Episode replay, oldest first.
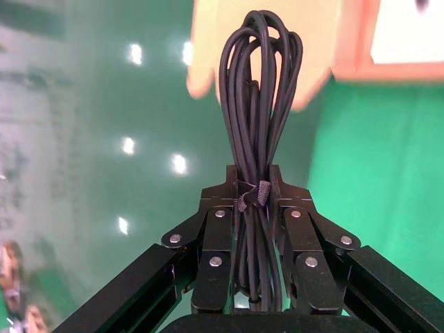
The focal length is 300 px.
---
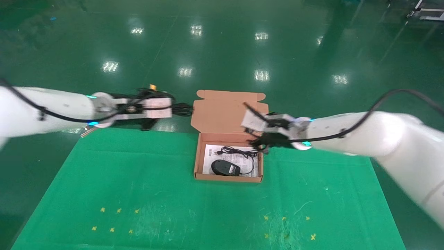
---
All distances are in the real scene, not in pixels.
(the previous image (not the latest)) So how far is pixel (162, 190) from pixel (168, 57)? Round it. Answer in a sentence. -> A string stretched from pixel (162, 190) to pixel (168, 57) would measure 0.27 meters.
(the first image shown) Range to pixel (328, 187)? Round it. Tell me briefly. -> Looking through the camera, pixel (328, 187) is about 0.38 meters away.
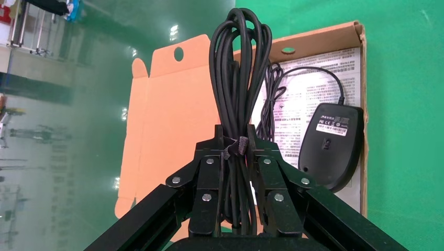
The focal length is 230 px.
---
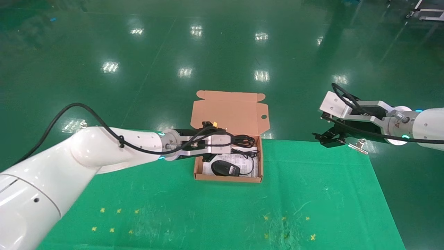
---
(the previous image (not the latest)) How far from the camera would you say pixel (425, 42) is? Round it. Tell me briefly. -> The depth at pixel (425, 42) is 0.22 meters.
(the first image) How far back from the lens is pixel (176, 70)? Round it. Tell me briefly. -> From the lens, pixel (176, 70) is about 0.59 meters away.
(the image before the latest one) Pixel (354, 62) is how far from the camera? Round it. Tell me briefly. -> The distance between the lens and pixel (354, 62) is 0.25 meters.
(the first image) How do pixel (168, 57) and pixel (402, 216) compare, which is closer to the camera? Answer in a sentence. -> Between pixel (168, 57) and pixel (402, 216), the lens is nearest to pixel (402, 216).
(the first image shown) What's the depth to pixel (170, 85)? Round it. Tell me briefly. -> Pixel (170, 85) is at a depth of 0.61 meters.
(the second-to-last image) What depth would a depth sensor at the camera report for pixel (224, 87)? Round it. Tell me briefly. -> Pixel (224, 87) is at a depth of 0.15 meters.
